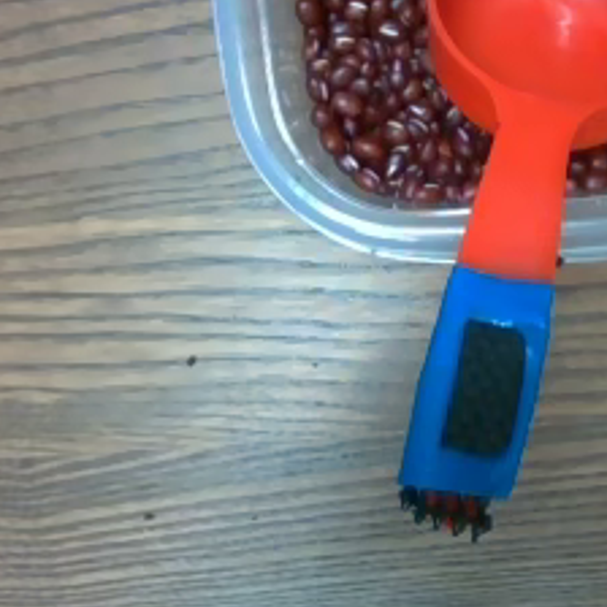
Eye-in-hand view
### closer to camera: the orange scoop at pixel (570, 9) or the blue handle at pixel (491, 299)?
blue handle

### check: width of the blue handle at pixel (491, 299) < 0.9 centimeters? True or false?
false

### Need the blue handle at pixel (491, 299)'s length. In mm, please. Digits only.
43

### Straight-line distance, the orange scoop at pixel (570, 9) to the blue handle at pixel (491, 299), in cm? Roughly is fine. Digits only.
9

